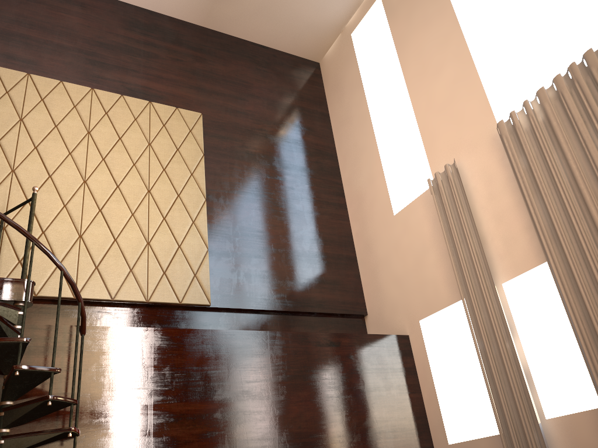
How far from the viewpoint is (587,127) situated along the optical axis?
3729 mm

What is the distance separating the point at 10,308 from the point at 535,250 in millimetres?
3859

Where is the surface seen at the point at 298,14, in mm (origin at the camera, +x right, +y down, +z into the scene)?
(-4, -2754, 6812)

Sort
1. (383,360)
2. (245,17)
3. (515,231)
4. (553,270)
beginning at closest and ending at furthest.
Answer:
(553,270)
(515,231)
(383,360)
(245,17)

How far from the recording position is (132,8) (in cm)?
634

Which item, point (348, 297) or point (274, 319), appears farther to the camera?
point (348, 297)

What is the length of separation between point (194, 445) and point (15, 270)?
2.06m

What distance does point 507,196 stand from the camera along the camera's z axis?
4.33 metres

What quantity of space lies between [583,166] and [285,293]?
9.87 ft

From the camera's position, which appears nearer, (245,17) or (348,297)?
(348,297)

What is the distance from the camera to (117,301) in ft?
15.0

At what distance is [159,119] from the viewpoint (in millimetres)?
5697

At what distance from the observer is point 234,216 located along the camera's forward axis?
5.60 meters

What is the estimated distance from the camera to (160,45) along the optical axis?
247 inches

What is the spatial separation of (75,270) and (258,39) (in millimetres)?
4156

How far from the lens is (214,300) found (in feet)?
16.5

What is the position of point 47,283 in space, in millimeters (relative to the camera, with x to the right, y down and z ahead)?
(-2108, 496, 4333)

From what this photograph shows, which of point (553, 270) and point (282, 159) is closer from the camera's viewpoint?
point (553, 270)

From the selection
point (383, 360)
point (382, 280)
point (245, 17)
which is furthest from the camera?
point (245, 17)

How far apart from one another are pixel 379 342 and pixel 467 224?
140 centimetres

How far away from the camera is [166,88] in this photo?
6.00 meters

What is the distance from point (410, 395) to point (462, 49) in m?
3.36

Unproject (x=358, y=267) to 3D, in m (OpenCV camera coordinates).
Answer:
(0.70, 0.51, 6.10)
